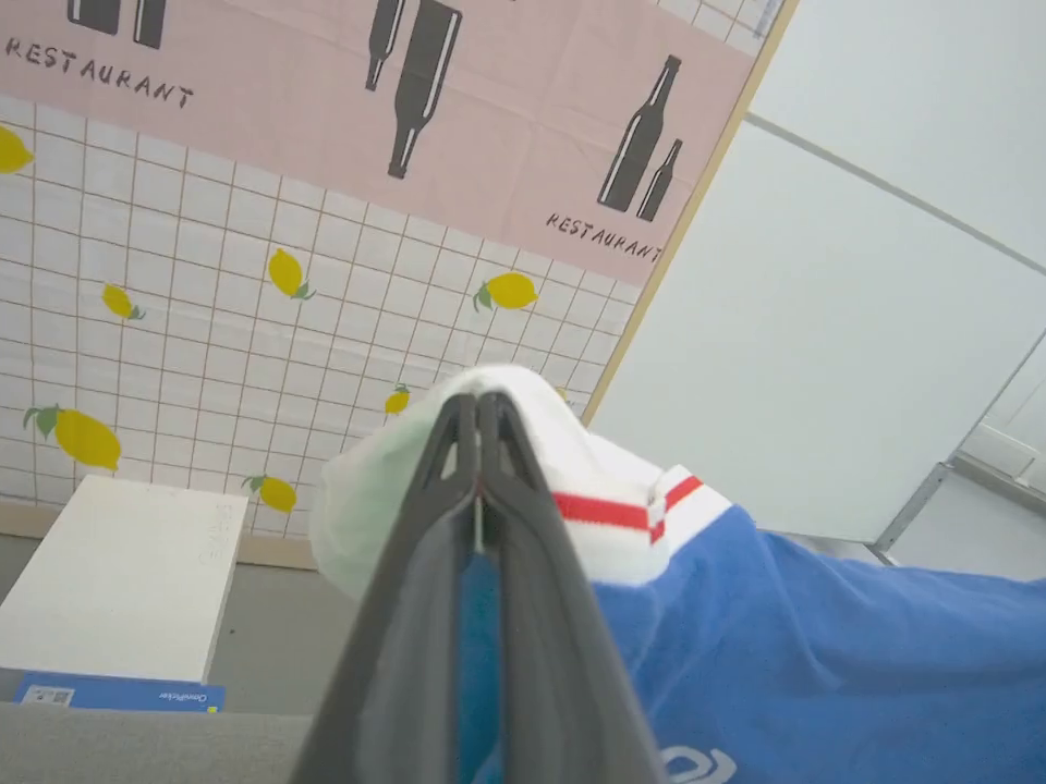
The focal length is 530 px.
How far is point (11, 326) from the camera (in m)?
0.621
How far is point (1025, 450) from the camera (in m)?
2.470
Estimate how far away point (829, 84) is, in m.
0.852
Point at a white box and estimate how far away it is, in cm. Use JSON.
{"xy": [108, 611], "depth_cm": 58.6}
